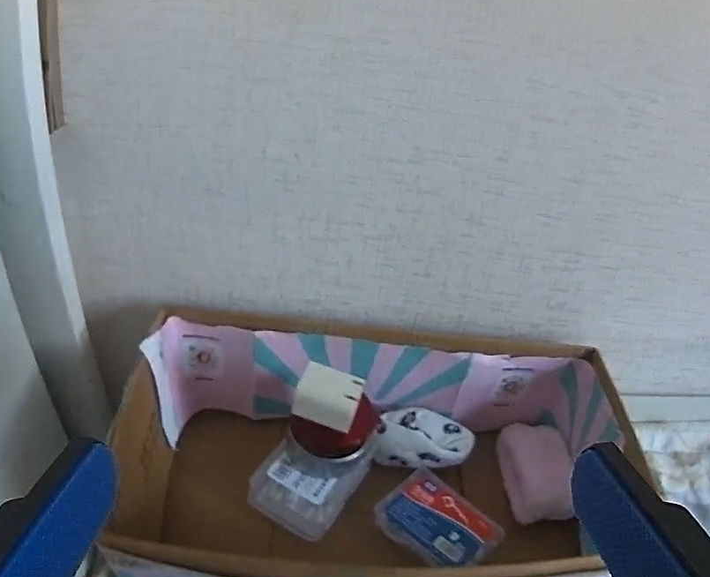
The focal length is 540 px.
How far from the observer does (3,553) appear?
0.219ft

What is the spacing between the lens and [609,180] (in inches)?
12.27

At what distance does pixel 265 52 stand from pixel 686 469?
1.655ft

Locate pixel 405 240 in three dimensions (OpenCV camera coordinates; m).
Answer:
(0.031, -0.030, 0.335)

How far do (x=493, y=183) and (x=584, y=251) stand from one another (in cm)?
8.5

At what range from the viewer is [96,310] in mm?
350

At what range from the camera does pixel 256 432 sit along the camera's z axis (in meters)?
0.402

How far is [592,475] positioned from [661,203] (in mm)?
288

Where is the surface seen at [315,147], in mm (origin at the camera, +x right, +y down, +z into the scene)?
(-22, -79, 298)

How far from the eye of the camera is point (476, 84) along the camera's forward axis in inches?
10.95

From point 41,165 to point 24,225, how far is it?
37 millimetres

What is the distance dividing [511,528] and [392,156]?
27.9cm

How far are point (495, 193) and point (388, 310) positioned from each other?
106mm

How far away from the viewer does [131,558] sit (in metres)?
0.239

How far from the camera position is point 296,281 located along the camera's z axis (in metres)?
0.349

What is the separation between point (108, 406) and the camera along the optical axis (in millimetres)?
398

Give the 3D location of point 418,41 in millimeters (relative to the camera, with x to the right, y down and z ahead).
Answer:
(34, -131, 264)

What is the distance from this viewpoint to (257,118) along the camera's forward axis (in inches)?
11.26
